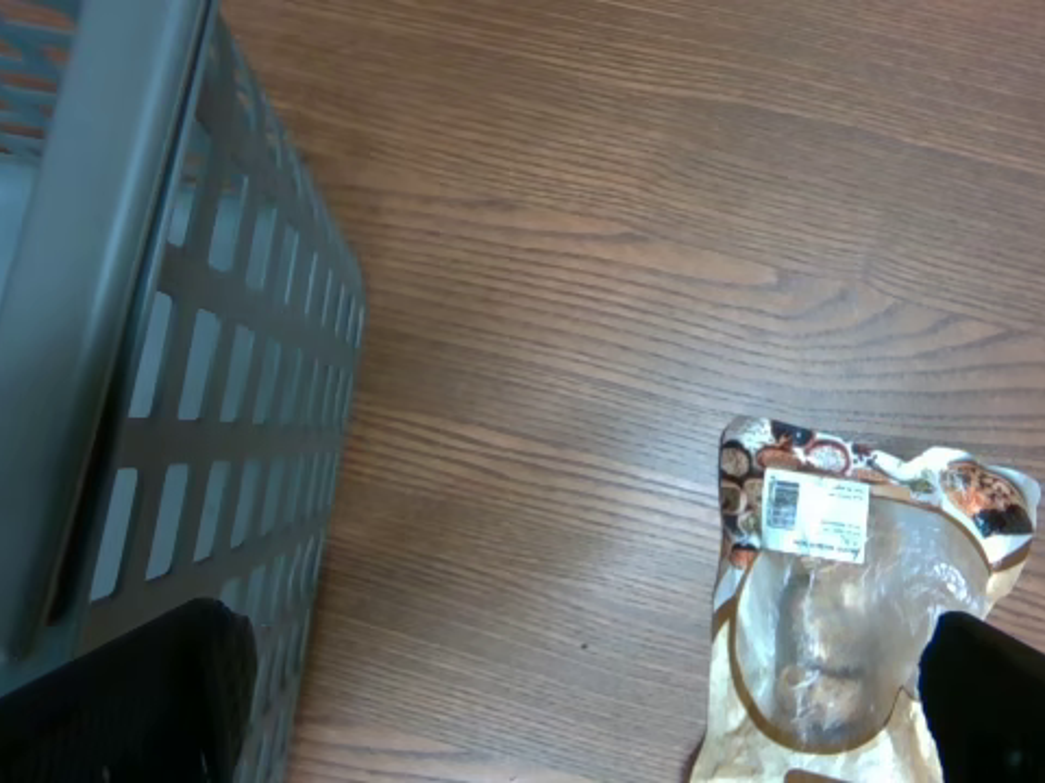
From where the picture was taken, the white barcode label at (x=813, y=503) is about 0.340 metres away.
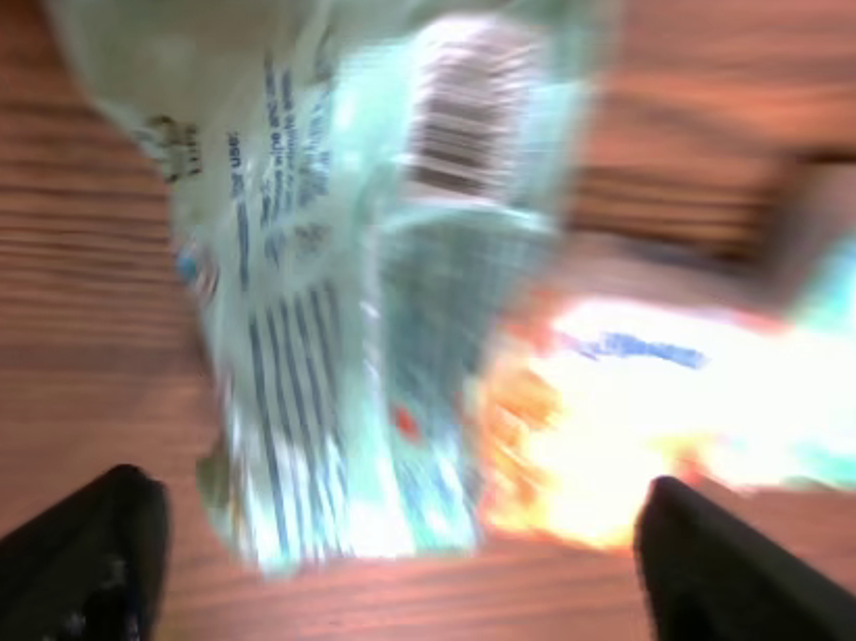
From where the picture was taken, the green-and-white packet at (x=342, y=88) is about 0.089 metres away.
